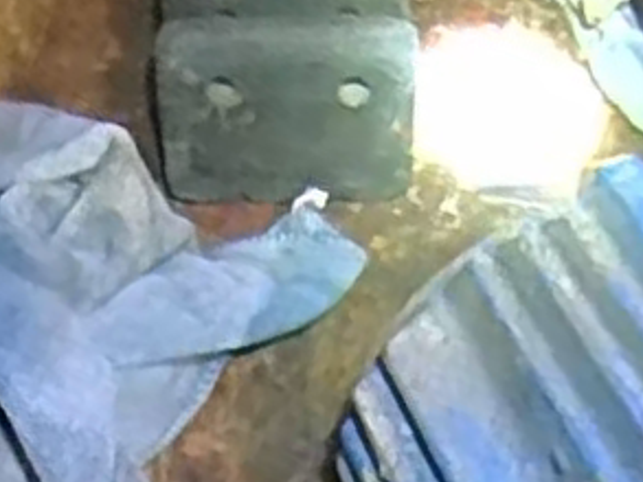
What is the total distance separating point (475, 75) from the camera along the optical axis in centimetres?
63.2

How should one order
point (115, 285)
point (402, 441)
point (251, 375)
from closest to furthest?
1. point (402, 441)
2. point (115, 285)
3. point (251, 375)

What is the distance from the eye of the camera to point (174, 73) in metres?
0.521

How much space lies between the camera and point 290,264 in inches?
20.67

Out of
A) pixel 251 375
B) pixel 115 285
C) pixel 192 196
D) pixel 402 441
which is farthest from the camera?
pixel 192 196

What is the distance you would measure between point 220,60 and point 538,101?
0.548 ft

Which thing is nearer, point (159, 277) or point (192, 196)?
point (159, 277)

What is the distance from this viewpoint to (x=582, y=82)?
0.624 meters

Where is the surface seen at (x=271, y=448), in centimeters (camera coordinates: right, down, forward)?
(-1.8, 7.5, 49.3)

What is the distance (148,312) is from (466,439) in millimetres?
159

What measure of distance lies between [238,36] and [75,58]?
5.80 inches

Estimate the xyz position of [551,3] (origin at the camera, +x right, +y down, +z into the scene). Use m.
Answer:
(0.112, -0.115, 0.663)

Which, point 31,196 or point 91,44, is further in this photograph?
point 91,44

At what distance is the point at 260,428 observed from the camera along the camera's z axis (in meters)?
0.499

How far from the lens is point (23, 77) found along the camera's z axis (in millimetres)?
629

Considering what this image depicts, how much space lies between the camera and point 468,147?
59.8 centimetres

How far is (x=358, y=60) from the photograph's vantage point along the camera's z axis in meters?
0.524

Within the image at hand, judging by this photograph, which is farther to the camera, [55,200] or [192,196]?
[192,196]

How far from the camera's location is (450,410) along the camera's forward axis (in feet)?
1.117

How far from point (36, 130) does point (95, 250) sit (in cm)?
8.2

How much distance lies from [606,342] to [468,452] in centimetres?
4.3

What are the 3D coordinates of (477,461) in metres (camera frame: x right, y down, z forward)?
(0.038, 0.053, 0.331)
